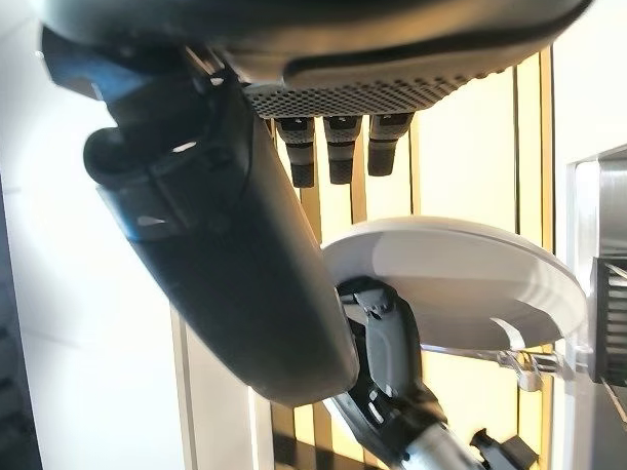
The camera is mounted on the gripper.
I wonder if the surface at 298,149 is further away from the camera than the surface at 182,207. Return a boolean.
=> True
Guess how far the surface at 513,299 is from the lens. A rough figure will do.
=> 28 cm
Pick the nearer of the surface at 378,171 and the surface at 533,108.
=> The surface at 378,171
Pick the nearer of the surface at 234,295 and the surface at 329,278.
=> The surface at 234,295
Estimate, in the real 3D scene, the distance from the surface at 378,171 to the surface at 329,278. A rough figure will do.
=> 10 cm
